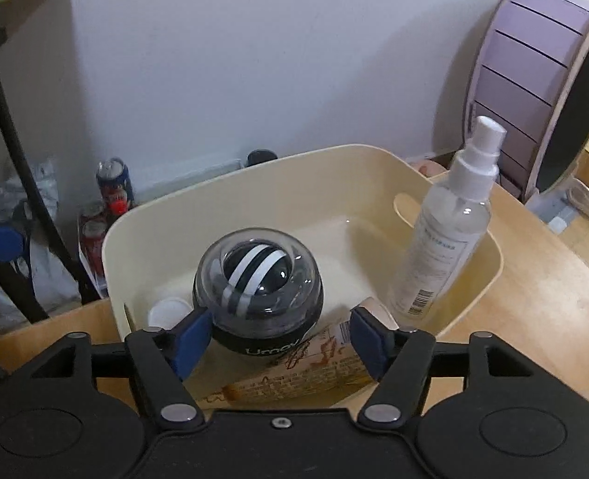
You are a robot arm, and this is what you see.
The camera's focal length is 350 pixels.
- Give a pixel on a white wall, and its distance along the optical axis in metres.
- (249, 37), 0.607 m
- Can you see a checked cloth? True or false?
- False
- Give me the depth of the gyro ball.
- Approx. 0.162 m
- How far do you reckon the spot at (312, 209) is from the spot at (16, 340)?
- Approx. 0.235 m
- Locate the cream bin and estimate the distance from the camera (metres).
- (365, 163), 0.237 m
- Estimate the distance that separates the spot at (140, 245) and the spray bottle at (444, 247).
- Approx. 0.159 m
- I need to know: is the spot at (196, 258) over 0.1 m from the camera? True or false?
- True
